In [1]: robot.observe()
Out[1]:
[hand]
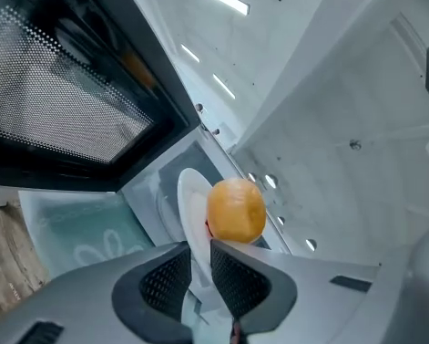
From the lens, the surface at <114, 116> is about 13.4 cm away.
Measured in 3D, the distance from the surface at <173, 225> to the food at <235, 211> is 20.6 cm.
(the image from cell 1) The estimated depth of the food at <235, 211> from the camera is 12.1 cm.
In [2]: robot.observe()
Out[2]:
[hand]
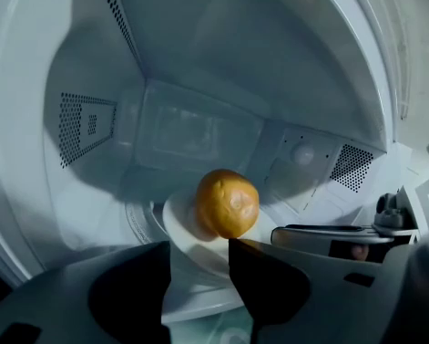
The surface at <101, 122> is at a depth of 12.3 cm.
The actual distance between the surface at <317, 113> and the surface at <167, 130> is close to 25.7 cm.
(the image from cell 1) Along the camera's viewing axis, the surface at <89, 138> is 13.4 cm out.
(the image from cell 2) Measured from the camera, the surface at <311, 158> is 21.3 cm away.
